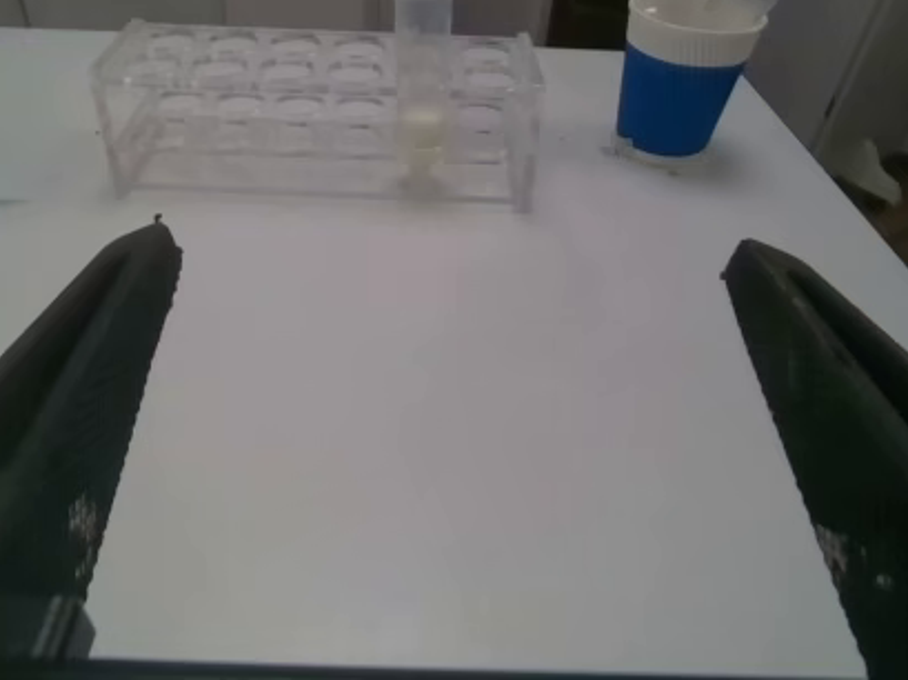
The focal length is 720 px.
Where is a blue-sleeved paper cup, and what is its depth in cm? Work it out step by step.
Position in the image: (687, 47)
Edges: (624, 67), (734, 82)
Apparent size = √((734 − 624)² + (82 − 67)²) = 111 px
Actual size ≈ 6.3 cm
Depth = focal length × actual size ÷ apparent size = 720 × 6.3 ÷ 111 = 40.9 cm
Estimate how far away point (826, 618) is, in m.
0.236
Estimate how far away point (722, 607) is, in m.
0.238
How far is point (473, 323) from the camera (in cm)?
34.0
